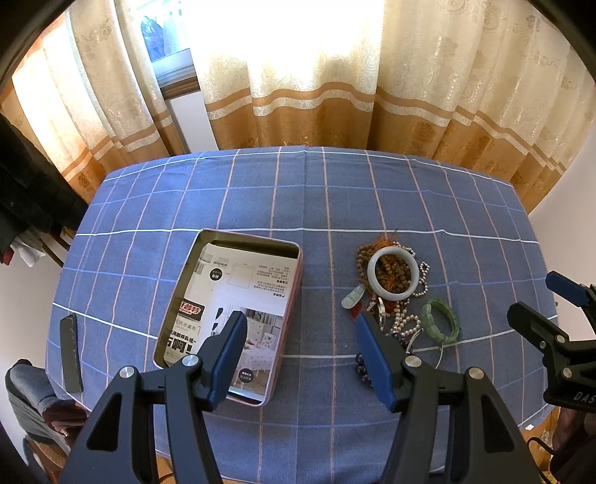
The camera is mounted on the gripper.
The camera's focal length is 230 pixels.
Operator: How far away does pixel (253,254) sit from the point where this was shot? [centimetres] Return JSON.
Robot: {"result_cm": 33.0}
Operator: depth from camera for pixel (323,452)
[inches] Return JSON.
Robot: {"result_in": 8.1}
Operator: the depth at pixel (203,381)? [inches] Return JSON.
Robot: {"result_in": 2.7}
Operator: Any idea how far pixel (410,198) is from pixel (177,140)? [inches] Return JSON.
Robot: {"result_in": 34.2}
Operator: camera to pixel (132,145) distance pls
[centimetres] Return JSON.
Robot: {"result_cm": 60.1}
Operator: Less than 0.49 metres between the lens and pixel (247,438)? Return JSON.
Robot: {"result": true}
